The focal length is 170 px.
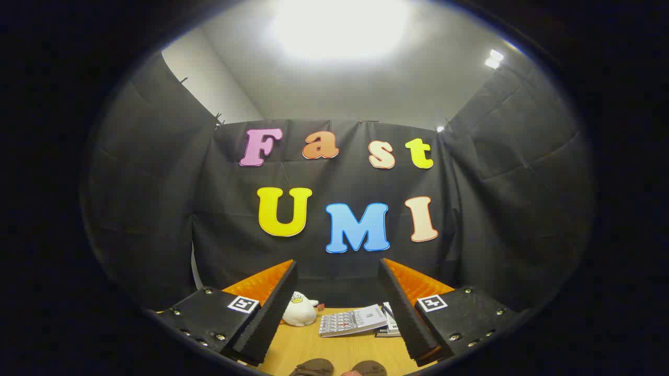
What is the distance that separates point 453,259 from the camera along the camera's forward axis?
76.3cm

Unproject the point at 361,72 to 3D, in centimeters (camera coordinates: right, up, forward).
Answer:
(28.9, 178.2, 162.5)

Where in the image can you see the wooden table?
(308, 344)

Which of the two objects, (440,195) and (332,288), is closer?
(332,288)

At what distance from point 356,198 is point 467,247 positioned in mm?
717

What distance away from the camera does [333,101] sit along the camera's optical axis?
7.204ft

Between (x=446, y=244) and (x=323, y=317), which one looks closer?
(x=323, y=317)

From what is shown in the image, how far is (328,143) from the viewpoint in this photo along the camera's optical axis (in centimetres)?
106.7

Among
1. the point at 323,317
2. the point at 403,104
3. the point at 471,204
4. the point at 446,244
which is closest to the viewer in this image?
the point at 323,317

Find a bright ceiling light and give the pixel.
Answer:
[339,26]

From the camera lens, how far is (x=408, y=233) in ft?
2.977

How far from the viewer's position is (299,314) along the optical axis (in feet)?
1.549

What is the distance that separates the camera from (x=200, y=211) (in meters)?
0.834

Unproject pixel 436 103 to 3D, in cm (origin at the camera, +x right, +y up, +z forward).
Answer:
(143.4, 155.5, 188.8)

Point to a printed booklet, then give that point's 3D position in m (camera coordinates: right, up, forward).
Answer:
(351, 320), at (0.045, -0.531, 0.461)

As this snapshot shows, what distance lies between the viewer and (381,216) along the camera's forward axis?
3.080 ft

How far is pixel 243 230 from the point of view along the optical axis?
34.12 inches

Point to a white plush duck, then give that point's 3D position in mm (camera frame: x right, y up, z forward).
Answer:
(299, 310), at (-149, -495, 486)

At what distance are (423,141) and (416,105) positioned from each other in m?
1.523

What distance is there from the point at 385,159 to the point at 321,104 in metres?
1.885

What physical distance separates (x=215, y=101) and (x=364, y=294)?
2549 mm
